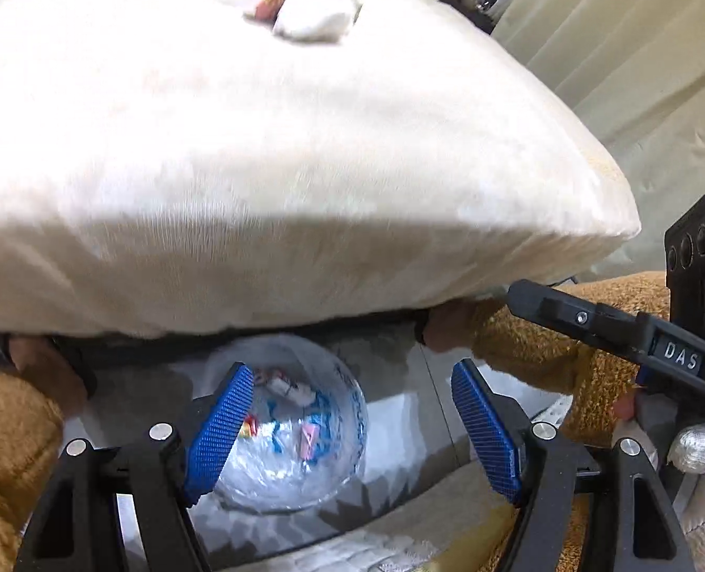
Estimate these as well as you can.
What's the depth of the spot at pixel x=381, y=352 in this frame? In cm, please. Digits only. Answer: 67.0
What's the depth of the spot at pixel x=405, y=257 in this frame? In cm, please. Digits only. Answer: 24.8
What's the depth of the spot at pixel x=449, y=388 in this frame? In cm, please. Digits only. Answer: 70.2
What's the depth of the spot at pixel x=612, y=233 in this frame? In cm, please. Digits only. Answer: 41.7
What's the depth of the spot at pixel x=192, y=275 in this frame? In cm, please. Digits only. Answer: 17.8
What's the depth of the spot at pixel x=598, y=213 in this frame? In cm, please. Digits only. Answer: 38.0
